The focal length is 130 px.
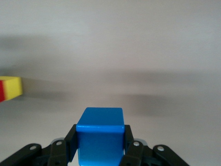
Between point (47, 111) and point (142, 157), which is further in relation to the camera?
point (47, 111)

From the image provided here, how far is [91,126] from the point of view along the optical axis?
0.136 meters

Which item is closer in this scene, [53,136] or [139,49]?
[139,49]

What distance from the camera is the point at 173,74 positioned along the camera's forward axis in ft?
1.114

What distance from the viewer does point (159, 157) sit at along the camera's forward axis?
0.098 meters

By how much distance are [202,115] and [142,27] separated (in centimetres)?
28.7

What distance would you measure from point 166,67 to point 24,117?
41.8 cm

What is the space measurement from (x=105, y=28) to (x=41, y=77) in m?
0.209

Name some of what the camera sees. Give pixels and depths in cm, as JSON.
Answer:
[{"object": "yellow cube", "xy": [13, 88], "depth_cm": 33.3}, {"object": "blue block", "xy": [100, 135], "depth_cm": 13.8}]

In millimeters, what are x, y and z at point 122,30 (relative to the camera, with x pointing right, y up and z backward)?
(25, 128, -318)

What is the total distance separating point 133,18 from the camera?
31.1cm

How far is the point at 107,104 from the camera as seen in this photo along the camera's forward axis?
366 mm

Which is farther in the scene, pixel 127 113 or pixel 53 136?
pixel 53 136

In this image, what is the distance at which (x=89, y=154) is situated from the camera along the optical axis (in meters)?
0.141

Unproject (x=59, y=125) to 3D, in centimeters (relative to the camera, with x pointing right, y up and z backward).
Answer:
(-15.1, -12.2, -38.6)

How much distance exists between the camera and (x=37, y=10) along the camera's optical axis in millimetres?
312

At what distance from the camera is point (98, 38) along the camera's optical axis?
0.324 meters

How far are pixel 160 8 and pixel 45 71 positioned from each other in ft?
1.051
